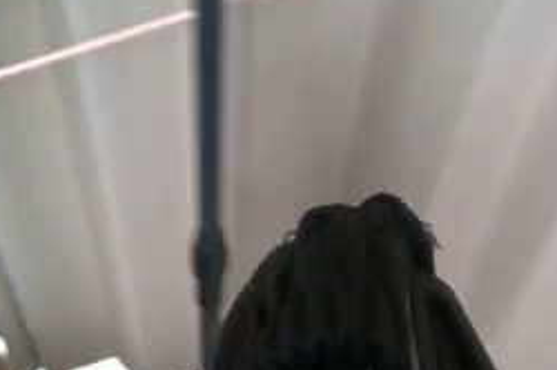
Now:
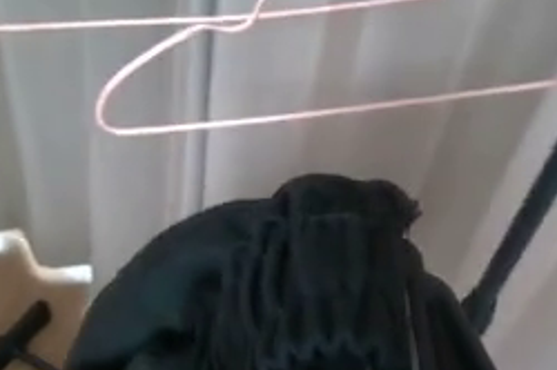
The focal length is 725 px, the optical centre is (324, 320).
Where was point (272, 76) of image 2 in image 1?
[2, 63]
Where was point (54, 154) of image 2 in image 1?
out of view
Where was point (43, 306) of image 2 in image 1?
out of view
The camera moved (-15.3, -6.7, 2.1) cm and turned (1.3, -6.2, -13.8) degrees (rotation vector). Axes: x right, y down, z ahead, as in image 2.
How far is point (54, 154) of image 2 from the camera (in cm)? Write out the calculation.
Same point in image 1: out of view, so can't triangulate
Estimated depth ≈ 125.9 cm
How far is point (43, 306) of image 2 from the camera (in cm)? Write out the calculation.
Same point in image 1: out of view, so can't triangulate
Estimated depth ≈ 151.2 cm
